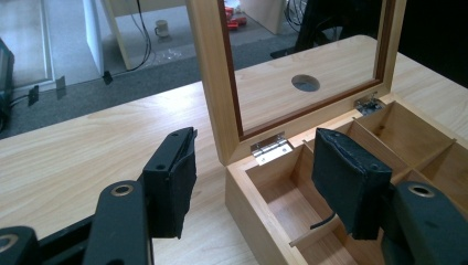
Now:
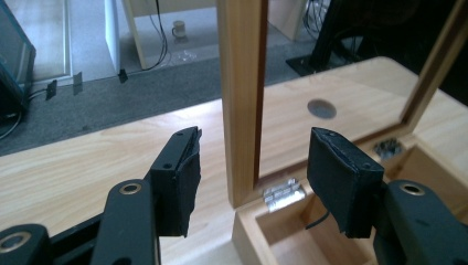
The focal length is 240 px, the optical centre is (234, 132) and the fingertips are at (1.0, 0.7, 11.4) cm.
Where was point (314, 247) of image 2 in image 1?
[305, 204]
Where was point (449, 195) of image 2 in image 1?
[429, 145]
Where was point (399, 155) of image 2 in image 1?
[379, 112]
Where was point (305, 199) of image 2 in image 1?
[293, 153]
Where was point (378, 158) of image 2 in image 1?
[360, 115]
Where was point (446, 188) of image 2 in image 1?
[425, 138]
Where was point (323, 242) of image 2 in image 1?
[314, 197]
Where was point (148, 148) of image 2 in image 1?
[137, 127]
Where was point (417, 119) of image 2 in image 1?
[393, 77]
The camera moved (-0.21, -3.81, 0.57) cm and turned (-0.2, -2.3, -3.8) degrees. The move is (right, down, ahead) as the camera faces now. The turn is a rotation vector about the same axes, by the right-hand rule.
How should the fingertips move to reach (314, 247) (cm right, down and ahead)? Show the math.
In image 1: (305, 204)
Lens distortion: small
Without the rotation = (305, 204) rotated by (0.2, 2.3, 3.8) degrees = (311, 209)
Disparity in y = 209 - 247 = -38 px
Pixels from centre = 209 - 132 = 77 px
Depth = (focal length * move down - pixels from centre * move ahead) / disparity = (240 * (-3.81) - 77 * 0.57) / (-38) = (-914.4 - 43.89) / (-38) = -958.29 / (-38) = 25.2 cm
Right of the camera ≈ 8.5 cm
Down from the camera ≈ 12.2 cm
From the fingertips = (right, down, depth) - fingertips = (8.5, 12.2, 25.2) - (1.0, 0.7, 11.4) = (7.5, 11.5, 13.8) cm
Is that point where the fingertips would close? no
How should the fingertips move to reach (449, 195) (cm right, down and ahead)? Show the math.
In image 1: (429, 145)
Lens distortion: small
Without the rotation = (429, 145) rotated by (0.2, 2.3, 3.8) degrees = (444, 158)
Disparity in y = 158 - 195 = -37 px
Pixels from centre = 158 - 132 = 26 px
Depth = (focal length * move down - pixels from centre * move ahead) / disparity = (240 * (-3.81) - 26 * 0.57) / (-37) = (-914.4 - 14.82) / (-37) = -929.22 / (-37) = 25.1 cm
Right of the camera ≈ 22.8 cm
Down from the camera ≈ 6.7 cm
From the fingertips = (right, down, depth) - fingertips = (22.8, 6.7, 25.1) - (1.0, 0.7, 11.4) = (21.8, 6.0, 13.7) cm
Is that point where the fingertips would close? no
